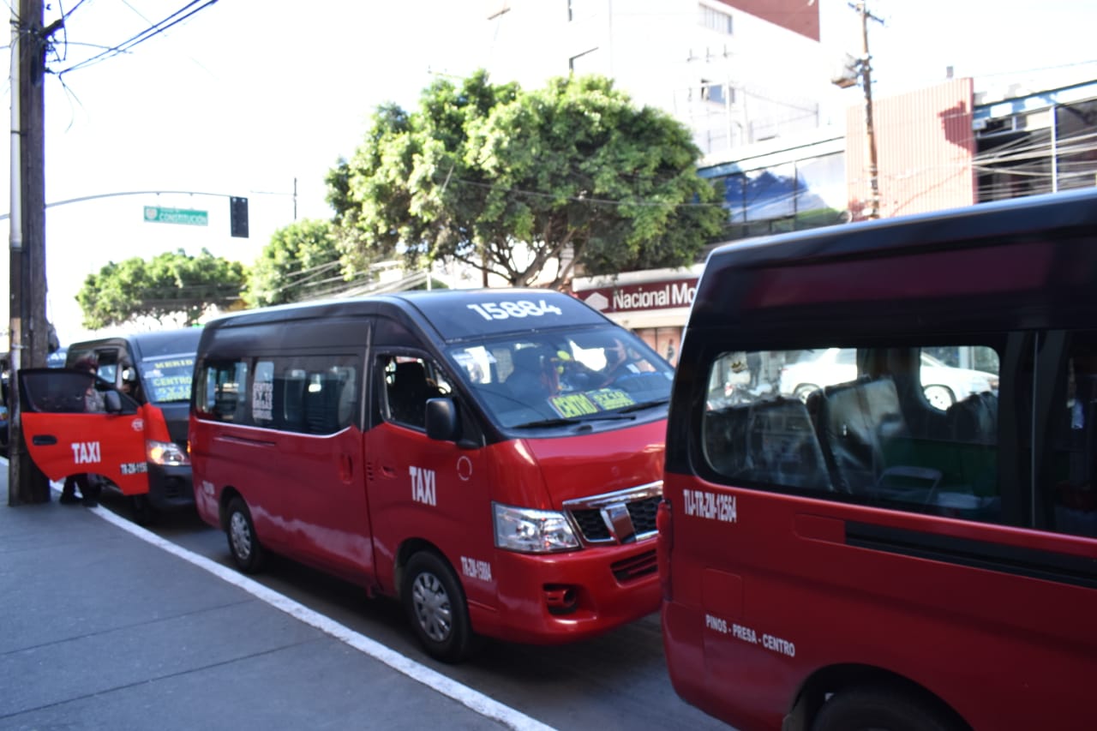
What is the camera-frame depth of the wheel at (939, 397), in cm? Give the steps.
Edges: (924, 396), (955, 396)
Actual span parallel to the image plane ≈ 10.0 cm
Span in pixels = 955 - 924 = 31 px
Focal length ≈ 870 px
Depth = focal length · actual span / span in pixels = 870 · 10.0 / 31 = 280.6 cm
